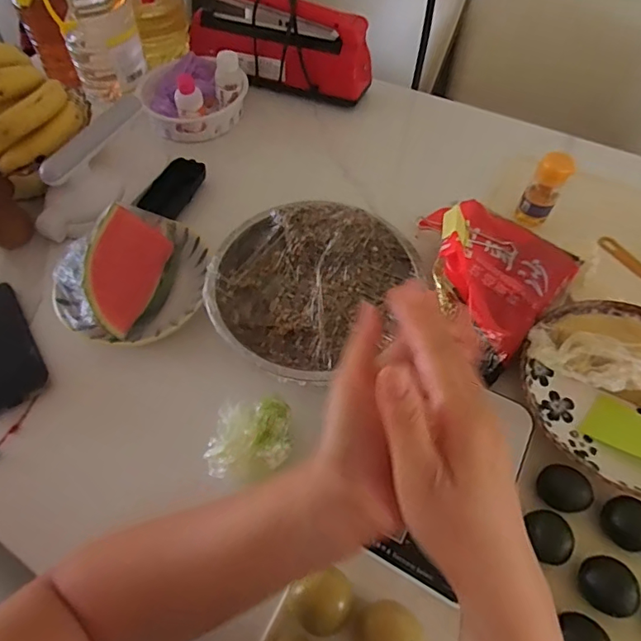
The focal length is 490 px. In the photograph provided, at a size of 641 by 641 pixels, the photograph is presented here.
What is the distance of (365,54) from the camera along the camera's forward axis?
678 mm

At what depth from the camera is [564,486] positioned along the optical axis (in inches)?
16.80

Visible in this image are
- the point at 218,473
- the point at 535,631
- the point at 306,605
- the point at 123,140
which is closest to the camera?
the point at 535,631

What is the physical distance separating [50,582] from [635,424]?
499mm

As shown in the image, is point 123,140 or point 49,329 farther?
point 123,140

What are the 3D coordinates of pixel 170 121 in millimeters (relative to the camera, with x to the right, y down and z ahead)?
(-210, -277, 650)

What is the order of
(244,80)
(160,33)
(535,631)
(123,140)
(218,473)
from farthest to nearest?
(160,33), (244,80), (123,140), (218,473), (535,631)

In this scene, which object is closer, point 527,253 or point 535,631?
point 535,631

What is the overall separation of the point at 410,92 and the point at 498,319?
445mm

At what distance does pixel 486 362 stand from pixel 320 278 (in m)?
0.176

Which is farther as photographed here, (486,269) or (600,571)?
(486,269)

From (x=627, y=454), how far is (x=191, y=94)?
62.4 centimetres

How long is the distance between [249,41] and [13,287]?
0.479m

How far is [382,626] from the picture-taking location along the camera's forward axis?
0.363 metres

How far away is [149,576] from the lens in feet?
1.038

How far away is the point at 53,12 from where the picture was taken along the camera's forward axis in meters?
0.609

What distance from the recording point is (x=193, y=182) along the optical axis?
2.018 ft

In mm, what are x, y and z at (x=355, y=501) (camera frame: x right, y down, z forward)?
(18, 99, 273)

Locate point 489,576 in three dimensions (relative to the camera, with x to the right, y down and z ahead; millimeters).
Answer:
(78, 120, 241)

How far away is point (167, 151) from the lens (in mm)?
647

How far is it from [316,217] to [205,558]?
0.330 meters

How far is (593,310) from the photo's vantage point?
20.45 inches

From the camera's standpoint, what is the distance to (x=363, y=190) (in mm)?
651
